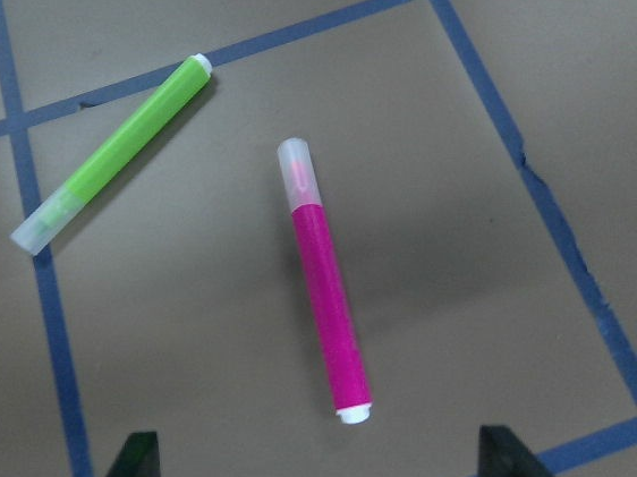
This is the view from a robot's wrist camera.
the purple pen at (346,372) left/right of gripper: right
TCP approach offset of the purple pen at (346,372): 6.5 cm
